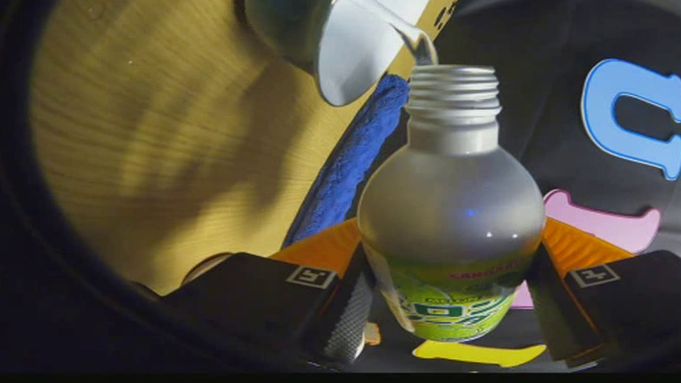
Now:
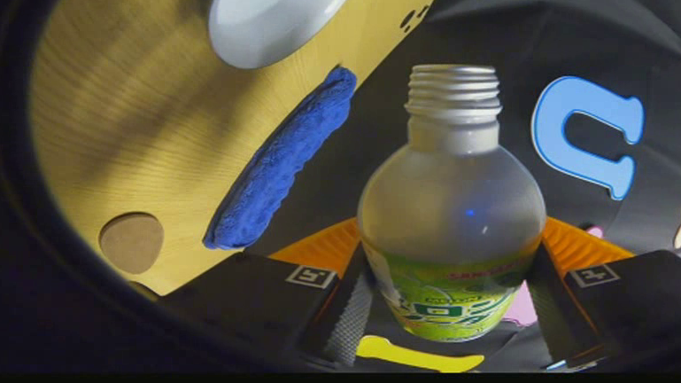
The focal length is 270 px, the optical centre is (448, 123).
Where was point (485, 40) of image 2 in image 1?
[521, 29]
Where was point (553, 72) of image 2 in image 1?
[593, 55]
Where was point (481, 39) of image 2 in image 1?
[516, 28]
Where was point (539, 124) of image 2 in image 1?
[589, 109]
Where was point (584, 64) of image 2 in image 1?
[620, 45]
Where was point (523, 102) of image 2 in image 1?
[571, 88]
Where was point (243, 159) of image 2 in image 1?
[304, 182]
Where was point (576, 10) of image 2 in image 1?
out of view
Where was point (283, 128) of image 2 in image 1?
[343, 145]
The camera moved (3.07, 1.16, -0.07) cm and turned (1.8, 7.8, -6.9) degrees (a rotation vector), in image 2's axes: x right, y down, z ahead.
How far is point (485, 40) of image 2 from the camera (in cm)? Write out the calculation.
Same point in image 1: (521, 29)
Lens distortion: too large to triangulate
Estimated depth ≈ 60.4 cm
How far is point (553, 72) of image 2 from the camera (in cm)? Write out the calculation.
Same point in image 1: (593, 55)
Lens distortion: too large to triangulate
Estimated depth ≈ 58.4 cm
